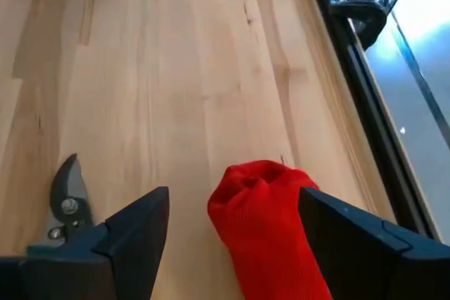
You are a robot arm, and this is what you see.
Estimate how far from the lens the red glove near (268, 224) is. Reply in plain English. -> It's 17.1 centimetres away.
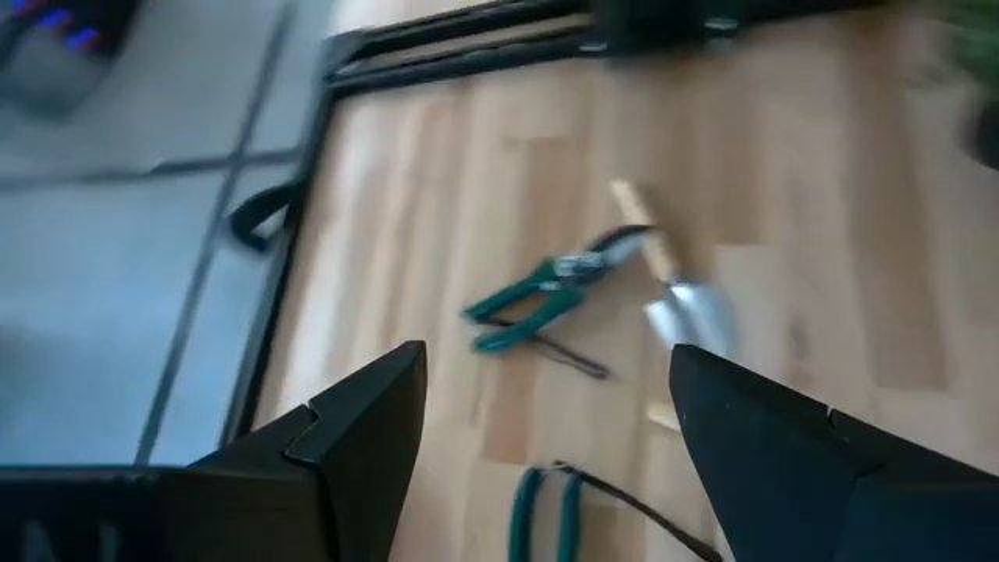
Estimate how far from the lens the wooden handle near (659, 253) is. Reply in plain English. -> It's 38.4 centimetres away.
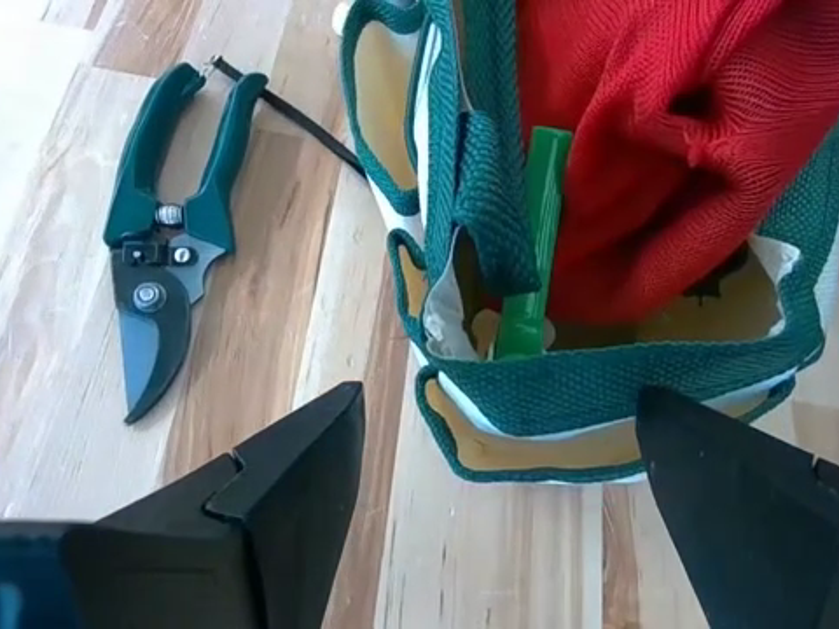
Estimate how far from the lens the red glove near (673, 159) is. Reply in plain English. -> It's 13.1 centimetres away.
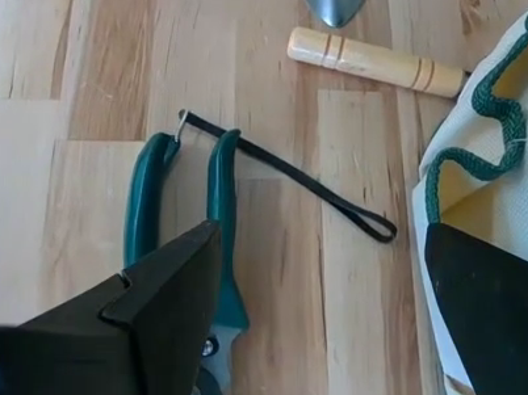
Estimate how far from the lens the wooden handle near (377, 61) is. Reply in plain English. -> It's 22.5 centimetres away.
